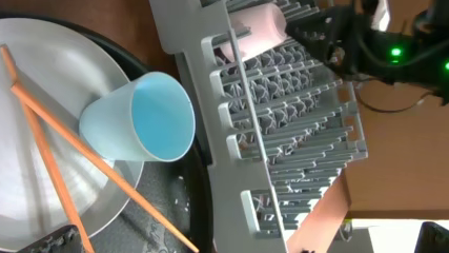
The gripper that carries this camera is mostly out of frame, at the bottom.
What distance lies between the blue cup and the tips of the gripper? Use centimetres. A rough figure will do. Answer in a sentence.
The blue cup sits 26 cm from the gripper's fingertips.
